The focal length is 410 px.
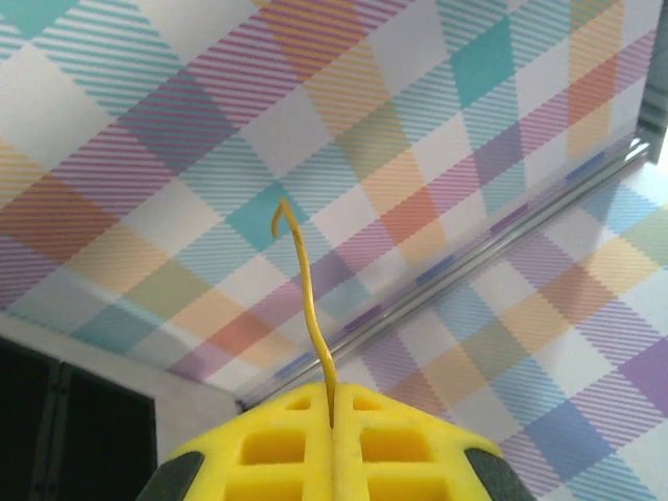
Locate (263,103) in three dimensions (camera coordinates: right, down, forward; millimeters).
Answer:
(-71, -164, 453)

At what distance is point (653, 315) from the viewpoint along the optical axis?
2.150 ft

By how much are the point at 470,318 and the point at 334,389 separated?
75.7 cm

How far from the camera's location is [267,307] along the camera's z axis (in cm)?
68.9

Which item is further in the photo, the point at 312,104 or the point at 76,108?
the point at 312,104

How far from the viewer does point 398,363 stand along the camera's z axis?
31.60 inches

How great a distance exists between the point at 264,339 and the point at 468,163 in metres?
0.462

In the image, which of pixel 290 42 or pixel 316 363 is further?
pixel 316 363

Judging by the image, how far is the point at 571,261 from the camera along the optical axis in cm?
75.4

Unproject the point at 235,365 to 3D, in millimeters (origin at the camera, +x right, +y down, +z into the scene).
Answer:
(-173, 213, 764)

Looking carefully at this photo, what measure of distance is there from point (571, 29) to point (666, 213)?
0.398 m

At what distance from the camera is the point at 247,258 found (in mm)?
596

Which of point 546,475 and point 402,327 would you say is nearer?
point 546,475

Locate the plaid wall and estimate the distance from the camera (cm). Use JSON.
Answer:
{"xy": [418, 125], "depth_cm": 55.9}

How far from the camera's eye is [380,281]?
772mm

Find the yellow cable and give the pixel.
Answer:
(310, 297)

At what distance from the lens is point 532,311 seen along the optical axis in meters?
0.742

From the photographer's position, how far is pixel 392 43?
0.466 m

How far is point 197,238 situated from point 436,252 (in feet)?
1.482
